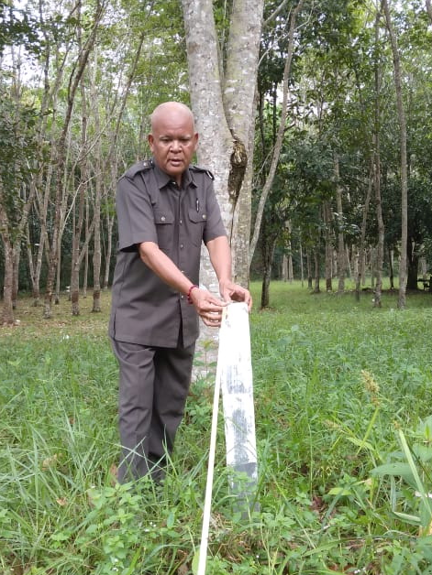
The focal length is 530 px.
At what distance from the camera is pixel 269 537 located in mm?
1983

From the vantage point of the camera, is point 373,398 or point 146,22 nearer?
point 373,398

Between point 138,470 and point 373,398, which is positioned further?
point 373,398

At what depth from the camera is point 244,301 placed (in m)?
2.17

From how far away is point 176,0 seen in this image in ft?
41.2

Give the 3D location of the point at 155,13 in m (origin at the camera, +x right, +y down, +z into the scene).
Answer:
(-1.59, -7.10, 13.99)

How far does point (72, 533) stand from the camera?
204cm

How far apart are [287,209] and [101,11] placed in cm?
689

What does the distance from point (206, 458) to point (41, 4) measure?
11516 mm

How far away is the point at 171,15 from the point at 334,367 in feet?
37.3

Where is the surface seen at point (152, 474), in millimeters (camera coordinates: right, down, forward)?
(-314, 929, 2546)

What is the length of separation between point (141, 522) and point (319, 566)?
684 millimetres

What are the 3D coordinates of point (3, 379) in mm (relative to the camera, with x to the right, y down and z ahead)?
(-1759, 764, 4240)

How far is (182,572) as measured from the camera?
1.95 meters

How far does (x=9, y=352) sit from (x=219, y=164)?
3671 mm

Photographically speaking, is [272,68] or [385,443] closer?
[385,443]

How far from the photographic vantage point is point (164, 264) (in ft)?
7.20

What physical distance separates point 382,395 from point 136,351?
5.91ft

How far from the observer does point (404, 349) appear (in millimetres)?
5371

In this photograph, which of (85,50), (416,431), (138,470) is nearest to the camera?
(416,431)

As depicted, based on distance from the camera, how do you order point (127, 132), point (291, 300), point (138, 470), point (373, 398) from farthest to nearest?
1. point (127, 132)
2. point (291, 300)
3. point (373, 398)
4. point (138, 470)

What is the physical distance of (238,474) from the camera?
80.9 inches

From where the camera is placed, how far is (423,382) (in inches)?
146
